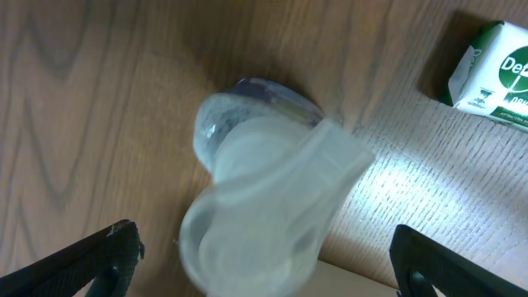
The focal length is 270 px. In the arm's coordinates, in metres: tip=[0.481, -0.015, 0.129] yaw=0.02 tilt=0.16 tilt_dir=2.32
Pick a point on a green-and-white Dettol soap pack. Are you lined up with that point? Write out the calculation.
Green-and-white Dettol soap pack: at (488, 81)
Where the gripper would land: (280, 139)
Offset right in the image ≈ 0.132 m
Offset up in the image ≈ 0.052 m
Image right, in the arm's axes = (cos(yaw), sin(yaw)) = (cos(0.02), sin(0.02)) = (1.000, 0.020)
Image up, in the arm's axes = (-sin(yaw), cos(yaw)) = (-0.020, 1.000)
Move = offset right × image right + offset up × image up = 0.132 × (1.000, 0.020) + 0.052 × (-0.020, 1.000) = (0.131, 0.055) m
Target = tip + move = (0.481, -0.015) + (0.131, 0.055) = (0.612, 0.040) m
Distance to move = √(0.131² + 0.055²) = 0.142 m
Lined up (within 0.02 m)? 0.142 ≥ 0.02, so no
